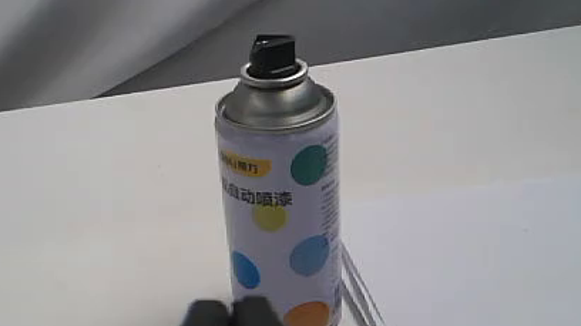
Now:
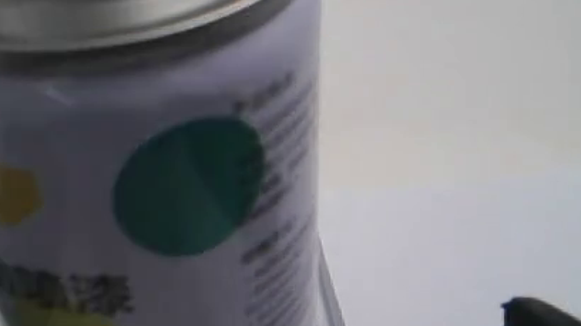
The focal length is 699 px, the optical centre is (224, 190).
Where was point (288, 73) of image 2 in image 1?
[332, 134]
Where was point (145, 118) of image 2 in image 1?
[301, 144]
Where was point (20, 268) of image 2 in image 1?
[259, 193]
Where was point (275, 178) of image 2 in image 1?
[329, 164]
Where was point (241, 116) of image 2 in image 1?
[322, 144]
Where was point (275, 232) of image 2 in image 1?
[329, 182]
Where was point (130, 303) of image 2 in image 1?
[291, 201]
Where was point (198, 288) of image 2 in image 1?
[309, 197]
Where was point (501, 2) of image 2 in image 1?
[417, 108]
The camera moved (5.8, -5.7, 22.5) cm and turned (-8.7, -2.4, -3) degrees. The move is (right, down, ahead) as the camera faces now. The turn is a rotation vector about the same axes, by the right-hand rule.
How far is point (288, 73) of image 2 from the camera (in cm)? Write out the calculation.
In image 1: (332, 134)
Lens distortion: small
Without the rotation = (332, 134) rotated by (8.7, 2.4, 3) degrees = (371, 31)
Parallax in x = 371 - 288 = 83 px
Pixels from centre = 371 - 224 = 147 px
Depth = (focal length * move right - pixels from centre * move ahead) / parallax = (699 * 5.8 - 147 * 22.5) / 83 = (4054.2 - 3307.5) / 83 = 746.7 / 83 = 9.0 cm
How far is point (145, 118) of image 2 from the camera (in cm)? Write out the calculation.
In image 1: (301, 144)
Lens distortion: small
Without the rotation = (301, 144) rotated by (8.7, 2.4, 3) degrees = (338, 40)
Parallax in x = 338 - 145 = 193 px
Pixels from centre = 338 - 224 = 114 px
Depth = (focal length * move right - pixels from centre * move ahead) / parallax = (699 * 5.8 - 114 * 22.5) / 193 = (4054.2 - 2565) / 193 = 1489.2 / 193 = 7.7 cm
